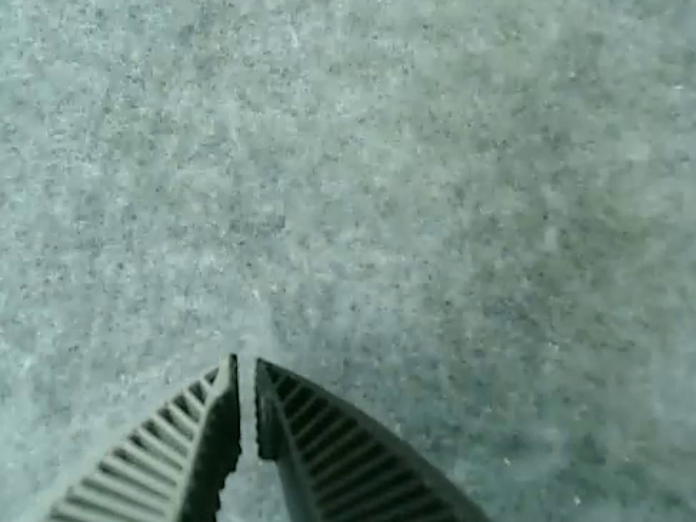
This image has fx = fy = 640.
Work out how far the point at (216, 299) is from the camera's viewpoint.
About 0.157m.

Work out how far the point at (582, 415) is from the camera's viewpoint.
About 0.151m.

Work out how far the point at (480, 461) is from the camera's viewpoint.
About 0.147m.

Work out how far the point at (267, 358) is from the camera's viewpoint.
About 0.153m.

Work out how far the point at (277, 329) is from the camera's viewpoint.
About 0.155m.

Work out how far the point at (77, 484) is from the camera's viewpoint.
About 0.090m.

